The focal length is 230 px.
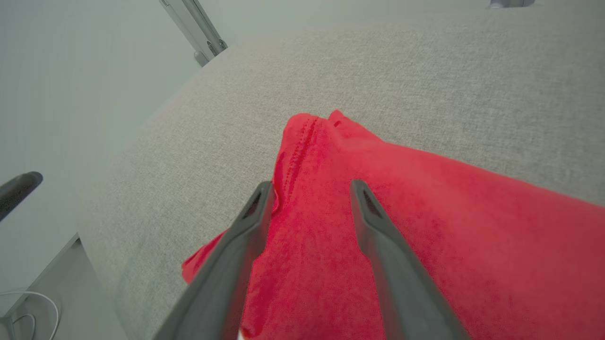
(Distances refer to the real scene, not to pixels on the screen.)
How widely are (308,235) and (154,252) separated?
17.8 centimetres

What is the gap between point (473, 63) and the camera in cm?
19.8

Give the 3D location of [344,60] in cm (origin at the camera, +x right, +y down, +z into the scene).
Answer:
(5.1, -12.7, 27.6)

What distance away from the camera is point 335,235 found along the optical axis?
0.397ft

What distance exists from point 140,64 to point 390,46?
957mm

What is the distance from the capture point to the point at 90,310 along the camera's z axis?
0.612 meters

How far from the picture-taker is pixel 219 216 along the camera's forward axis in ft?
0.674

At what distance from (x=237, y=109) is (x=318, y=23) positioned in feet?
1.895

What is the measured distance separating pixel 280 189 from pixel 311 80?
0.170 meters

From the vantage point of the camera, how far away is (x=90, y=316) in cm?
60.1

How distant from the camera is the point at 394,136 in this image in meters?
0.181

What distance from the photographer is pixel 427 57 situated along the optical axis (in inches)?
8.87

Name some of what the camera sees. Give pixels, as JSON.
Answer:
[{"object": "red cloth", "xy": [425, 199]}]

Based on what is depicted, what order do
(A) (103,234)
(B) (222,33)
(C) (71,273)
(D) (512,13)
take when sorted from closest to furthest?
1. (D) (512,13)
2. (A) (103,234)
3. (C) (71,273)
4. (B) (222,33)

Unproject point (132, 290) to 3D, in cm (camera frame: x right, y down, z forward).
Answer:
(-15.9, 11.5, 21.3)

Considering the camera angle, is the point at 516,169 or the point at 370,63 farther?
the point at 370,63

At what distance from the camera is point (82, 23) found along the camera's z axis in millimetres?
708

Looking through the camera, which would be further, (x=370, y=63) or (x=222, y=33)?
(x=222, y=33)
